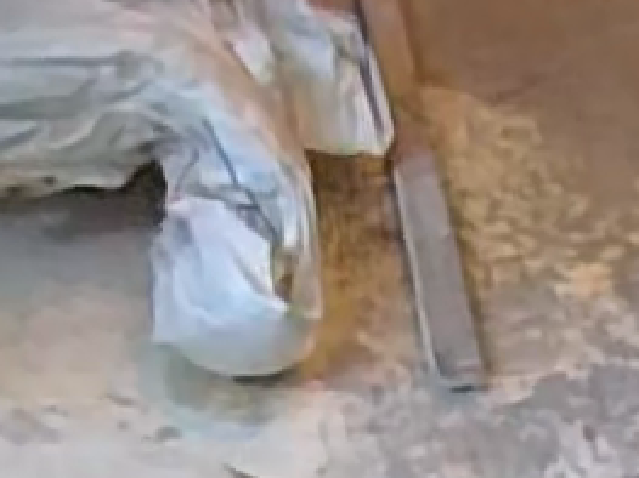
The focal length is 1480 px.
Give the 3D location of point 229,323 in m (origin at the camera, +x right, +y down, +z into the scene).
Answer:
(-0.046, 0.043, 0.748)

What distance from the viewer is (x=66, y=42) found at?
2.696ft

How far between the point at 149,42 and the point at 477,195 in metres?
0.23

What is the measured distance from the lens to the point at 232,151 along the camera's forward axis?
0.79 m

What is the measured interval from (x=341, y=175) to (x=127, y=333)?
17.3cm

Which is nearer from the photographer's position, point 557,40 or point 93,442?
point 93,442

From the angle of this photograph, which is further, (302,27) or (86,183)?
(302,27)

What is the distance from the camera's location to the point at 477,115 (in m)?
1.01

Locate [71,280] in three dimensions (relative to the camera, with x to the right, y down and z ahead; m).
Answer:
(-0.145, 0.024, 0.860)

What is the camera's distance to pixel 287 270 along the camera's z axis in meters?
0.78

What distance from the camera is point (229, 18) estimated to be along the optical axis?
2.955 feet

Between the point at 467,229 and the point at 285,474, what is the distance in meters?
0.23

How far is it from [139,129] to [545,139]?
0.29 m

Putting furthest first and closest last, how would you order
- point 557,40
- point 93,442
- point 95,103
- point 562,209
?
1. point 557,40
2. point 562,209
3. point 95,103
4. point 93,442

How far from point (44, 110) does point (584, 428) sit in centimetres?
33.8

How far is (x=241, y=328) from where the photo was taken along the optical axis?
0.75m

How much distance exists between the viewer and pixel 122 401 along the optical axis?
779 mm

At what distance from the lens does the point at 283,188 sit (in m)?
0.79

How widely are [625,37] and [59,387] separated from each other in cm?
53.2

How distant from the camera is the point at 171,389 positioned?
787 mm

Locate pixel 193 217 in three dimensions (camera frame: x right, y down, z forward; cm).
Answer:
(-6.6, -1.2, 77.6)

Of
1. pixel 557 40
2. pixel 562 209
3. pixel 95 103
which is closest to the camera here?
pixel 95 103

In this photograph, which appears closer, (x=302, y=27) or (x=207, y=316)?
(x=207, y=316)
